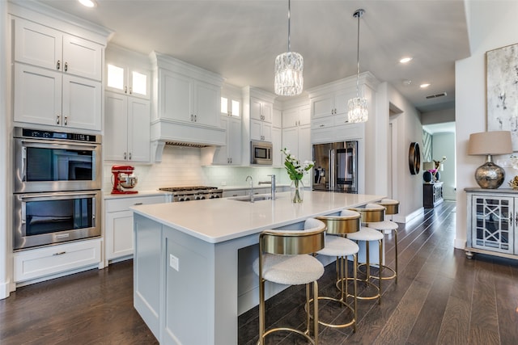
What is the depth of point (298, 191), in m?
2.41
